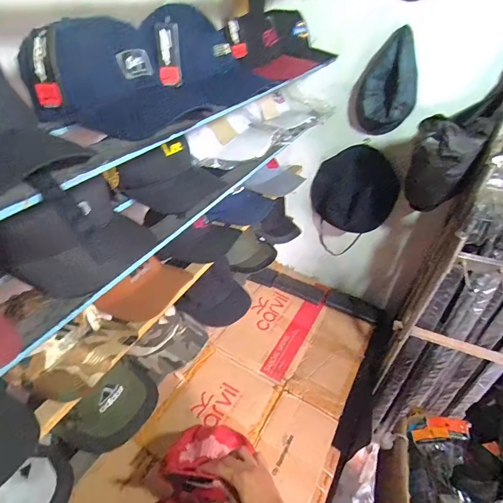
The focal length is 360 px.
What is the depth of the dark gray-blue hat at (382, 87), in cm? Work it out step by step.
Edges: (412, 31), (351, 127)
Real size ≈ 30.8 cm
Apparent size = sqrt((412 - 351)^2 + (127 - 31)^2) = 114 px
Depth = focal length * real size / apparent size = 360 * 30.8 / 114 = 97.3 cm
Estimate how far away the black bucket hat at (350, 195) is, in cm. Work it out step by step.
Edges: (310, 189), (401, 189)
Real size ≈ 29.6 cm
Apparent size = 401 - 310 = 91 px
Depth = focal length * real size / apparent size = 360 * 29.6 / 91 = 117.1 cm
